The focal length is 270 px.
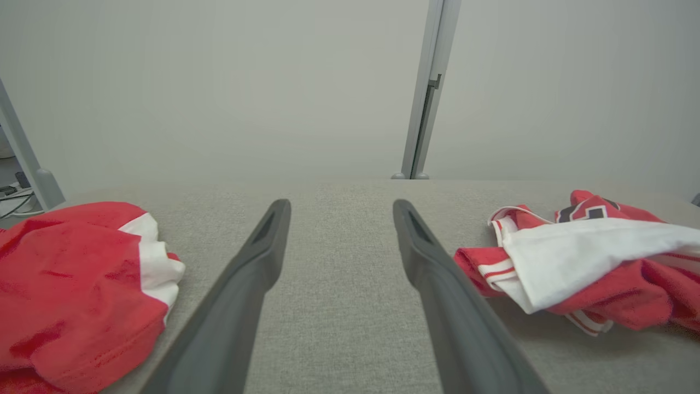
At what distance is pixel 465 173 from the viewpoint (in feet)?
2.54

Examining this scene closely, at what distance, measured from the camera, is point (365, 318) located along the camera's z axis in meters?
0.21

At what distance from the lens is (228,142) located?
67.7 cm

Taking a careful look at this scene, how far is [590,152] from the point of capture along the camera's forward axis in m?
0.76

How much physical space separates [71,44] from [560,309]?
3.002 ft

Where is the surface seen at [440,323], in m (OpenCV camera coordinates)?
(0.023, 0.034, 0.067)

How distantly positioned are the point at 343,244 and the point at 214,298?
22.4 cm

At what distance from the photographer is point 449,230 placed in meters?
0.32

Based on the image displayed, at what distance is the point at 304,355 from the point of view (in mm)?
185

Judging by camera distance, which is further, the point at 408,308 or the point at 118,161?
the point at 118,161

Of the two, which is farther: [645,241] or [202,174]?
[202,174]

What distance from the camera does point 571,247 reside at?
18.5cm

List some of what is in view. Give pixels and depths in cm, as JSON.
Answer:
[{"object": "garment", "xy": [590, 263], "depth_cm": 16.7}]

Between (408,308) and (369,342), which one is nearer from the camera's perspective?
(369,342)

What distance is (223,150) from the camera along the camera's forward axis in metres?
0.69

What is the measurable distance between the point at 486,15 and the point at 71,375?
0.80 metres

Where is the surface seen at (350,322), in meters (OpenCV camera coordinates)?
(0.002, 0.103, 0.208)

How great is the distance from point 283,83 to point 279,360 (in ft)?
1.90
